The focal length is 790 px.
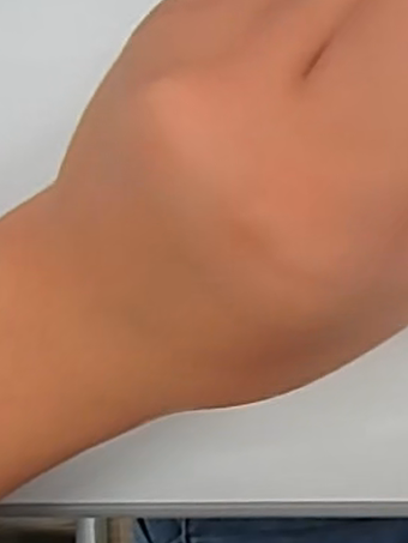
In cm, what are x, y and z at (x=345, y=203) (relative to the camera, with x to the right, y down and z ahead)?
(1.7, -0.8, 9.3)

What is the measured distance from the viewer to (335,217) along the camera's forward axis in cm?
9.4

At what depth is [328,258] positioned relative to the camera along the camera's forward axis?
0.315 feet

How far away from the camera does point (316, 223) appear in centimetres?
9.4

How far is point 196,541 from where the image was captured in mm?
412

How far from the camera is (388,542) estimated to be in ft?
1.16

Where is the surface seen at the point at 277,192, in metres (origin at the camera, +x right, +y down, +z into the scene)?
(0.009, -0.010, 0.094)

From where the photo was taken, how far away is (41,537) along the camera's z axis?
103.6 cm

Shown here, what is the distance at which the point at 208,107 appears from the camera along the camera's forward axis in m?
0.10

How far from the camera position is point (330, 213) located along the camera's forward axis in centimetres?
9.3

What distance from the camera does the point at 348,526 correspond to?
362mm

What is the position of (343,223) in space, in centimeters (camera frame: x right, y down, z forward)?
(1.7, -0.6, 9.4)
